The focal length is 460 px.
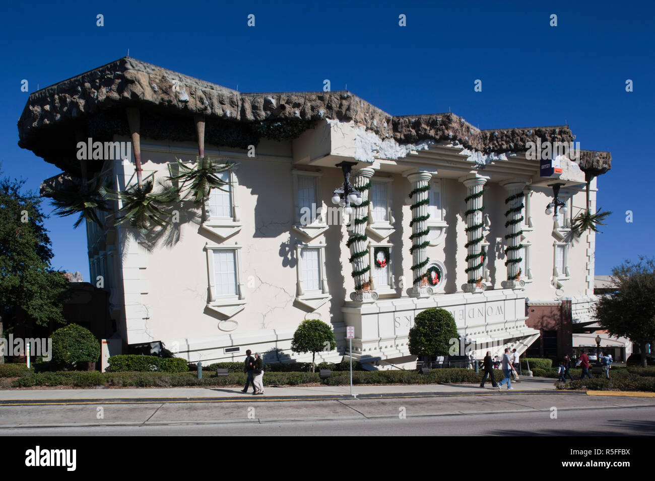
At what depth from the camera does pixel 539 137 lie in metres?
28.9

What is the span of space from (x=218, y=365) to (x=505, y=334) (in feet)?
59.8

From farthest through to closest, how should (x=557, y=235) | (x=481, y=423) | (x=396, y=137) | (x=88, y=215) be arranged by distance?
(x=557, y=235)
(x=396, y=137)
(x=88, y=215)
(x=481, y=423)

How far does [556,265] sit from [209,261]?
25965mm

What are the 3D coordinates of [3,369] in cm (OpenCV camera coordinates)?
(-1129, 450, 1595)

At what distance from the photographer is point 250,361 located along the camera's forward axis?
1429 cm

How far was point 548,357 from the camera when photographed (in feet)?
105

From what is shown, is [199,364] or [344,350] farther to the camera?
[344,350]

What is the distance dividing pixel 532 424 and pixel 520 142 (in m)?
20.6

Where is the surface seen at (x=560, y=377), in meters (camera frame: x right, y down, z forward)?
(10.76, 6.36, 21.19)

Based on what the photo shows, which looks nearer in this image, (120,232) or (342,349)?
(120,232)

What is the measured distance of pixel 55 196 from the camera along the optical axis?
1955cm

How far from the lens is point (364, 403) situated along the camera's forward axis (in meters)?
13.7

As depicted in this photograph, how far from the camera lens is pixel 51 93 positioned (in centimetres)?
1834

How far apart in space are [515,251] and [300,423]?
906 inches

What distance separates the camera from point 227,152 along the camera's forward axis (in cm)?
2039

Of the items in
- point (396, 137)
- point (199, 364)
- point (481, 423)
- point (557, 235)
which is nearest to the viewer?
point (481, 423)

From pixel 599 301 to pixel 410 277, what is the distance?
46.6ft

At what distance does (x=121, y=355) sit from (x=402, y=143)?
16.5 m

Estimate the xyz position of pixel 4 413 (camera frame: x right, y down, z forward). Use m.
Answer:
(-7.90, 4.24, 11.19)

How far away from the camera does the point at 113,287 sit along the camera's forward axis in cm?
2038

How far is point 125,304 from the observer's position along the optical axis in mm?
17703

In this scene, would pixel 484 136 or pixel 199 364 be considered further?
pixel 484 136
